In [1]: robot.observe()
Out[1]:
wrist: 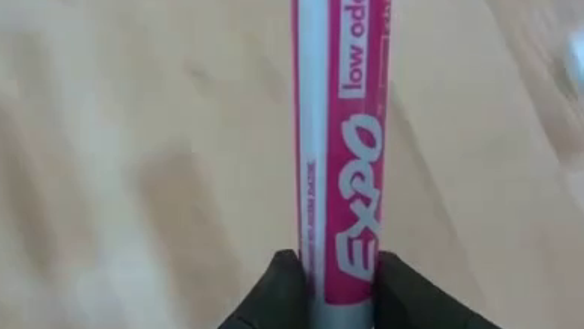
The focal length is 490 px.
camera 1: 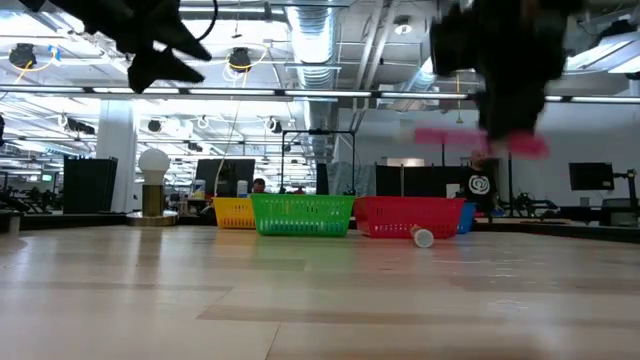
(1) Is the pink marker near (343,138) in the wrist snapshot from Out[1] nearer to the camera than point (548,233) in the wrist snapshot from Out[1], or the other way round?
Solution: Closer: the pink marker near (343,138) in the wrist snapshot from Out[1]
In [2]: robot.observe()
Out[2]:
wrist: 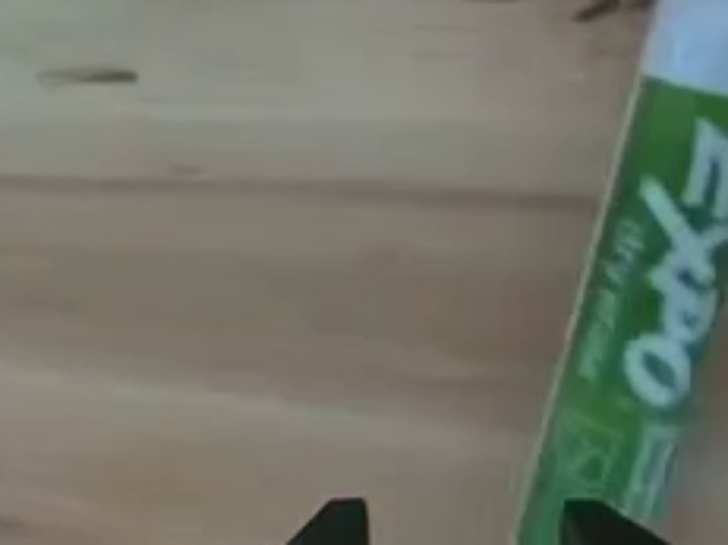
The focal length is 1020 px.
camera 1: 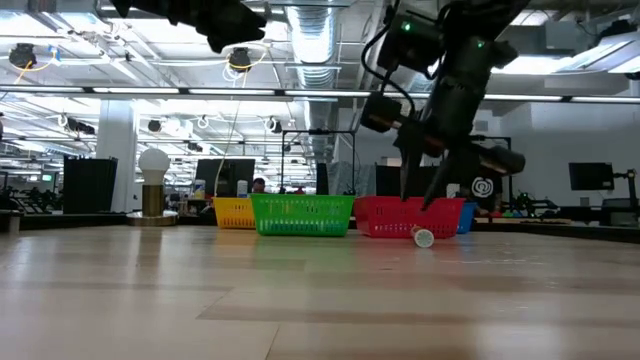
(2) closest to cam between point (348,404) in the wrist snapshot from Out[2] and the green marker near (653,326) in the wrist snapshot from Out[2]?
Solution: Pretty sure it's the green marker near (653,326) in the wrist snapshot from Out[2].
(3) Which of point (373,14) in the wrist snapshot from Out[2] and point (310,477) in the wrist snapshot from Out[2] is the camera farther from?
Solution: Probably point (310,477) in the wrist snapshot from Out[2].
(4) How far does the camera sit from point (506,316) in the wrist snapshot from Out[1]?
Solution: About 16.9 centimetres from the camera.
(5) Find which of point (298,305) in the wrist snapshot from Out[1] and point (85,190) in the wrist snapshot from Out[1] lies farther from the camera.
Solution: Probably point (85,190) in the wrist snapshot from Out[1].
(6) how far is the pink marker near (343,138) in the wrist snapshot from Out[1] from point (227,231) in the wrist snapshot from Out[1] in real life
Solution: About 13.2 centimetres.
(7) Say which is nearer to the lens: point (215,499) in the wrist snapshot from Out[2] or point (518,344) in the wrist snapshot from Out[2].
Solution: Point (518,344) in the wrist snapshot from Out[2] is the nearer one.
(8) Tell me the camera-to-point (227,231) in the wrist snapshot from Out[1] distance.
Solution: Around 20.8 centimetres.
